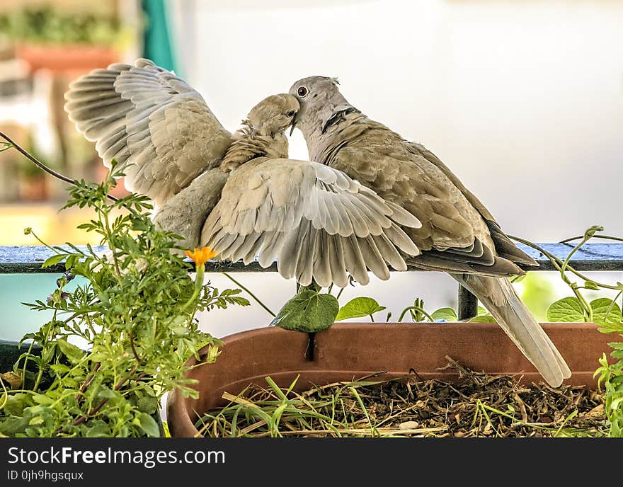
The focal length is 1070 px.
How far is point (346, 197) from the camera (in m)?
0.744
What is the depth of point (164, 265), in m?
0.673
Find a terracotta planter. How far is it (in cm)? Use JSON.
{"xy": [372, 358], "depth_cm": 84.6}
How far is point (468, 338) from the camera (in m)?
0.847
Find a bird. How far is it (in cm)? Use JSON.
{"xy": [238, 178], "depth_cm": 79.9}
